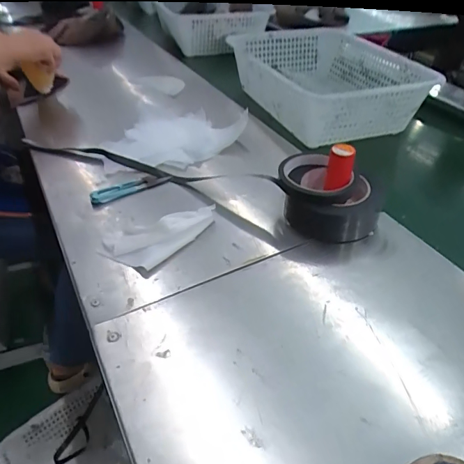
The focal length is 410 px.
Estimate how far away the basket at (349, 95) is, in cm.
87.0
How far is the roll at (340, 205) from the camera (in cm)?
53.9
